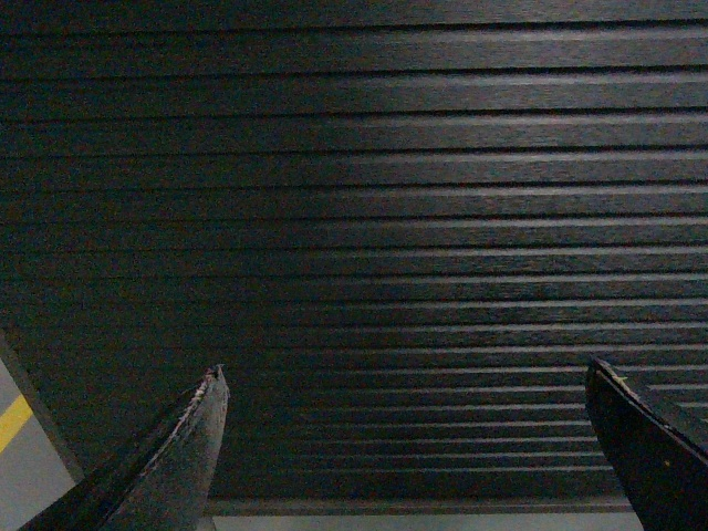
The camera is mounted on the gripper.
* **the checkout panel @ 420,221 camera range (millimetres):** 299
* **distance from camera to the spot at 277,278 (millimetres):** 319
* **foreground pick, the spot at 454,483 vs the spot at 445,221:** spot at 445,221
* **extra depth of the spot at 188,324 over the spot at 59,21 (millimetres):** 94
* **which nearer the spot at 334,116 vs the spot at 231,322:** spot at 334,116
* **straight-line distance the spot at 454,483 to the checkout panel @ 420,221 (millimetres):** 277
